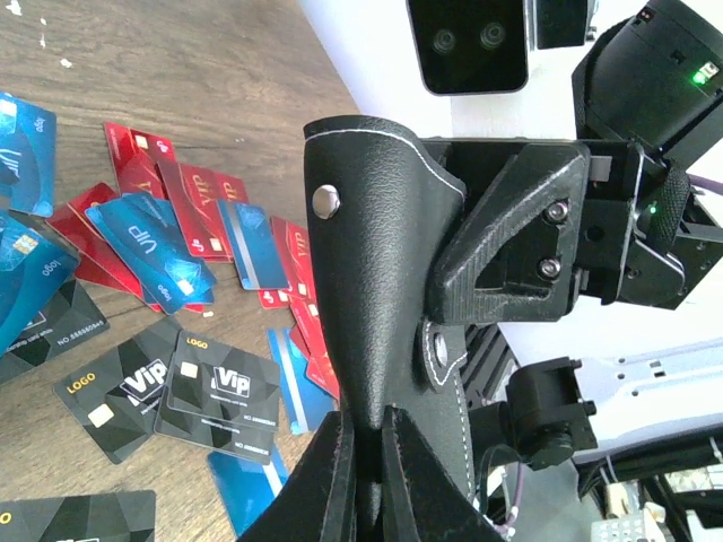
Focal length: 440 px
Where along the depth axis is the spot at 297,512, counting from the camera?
Around 0.056 m.
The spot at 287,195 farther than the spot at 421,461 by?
Around 0.397 m.
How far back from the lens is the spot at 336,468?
Around 0.067 m.
